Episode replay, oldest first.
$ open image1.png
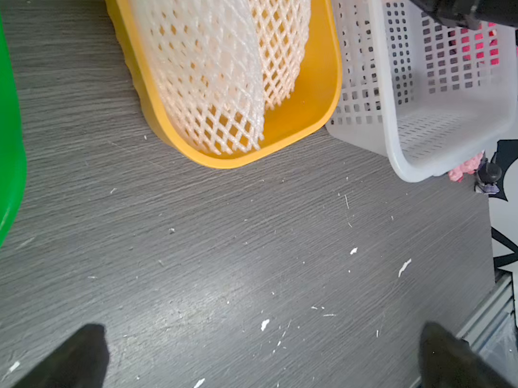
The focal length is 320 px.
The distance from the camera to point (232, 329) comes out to 12 inches.
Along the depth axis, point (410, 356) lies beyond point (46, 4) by 11 inches.
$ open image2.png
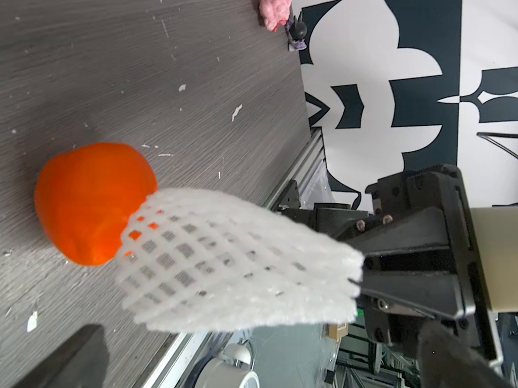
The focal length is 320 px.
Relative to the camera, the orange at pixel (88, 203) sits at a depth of 8 inches.
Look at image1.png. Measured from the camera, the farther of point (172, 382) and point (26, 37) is point (172, 382).
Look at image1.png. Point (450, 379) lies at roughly 3 inches from the camera.
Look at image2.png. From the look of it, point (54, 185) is 8 inches from the camera.
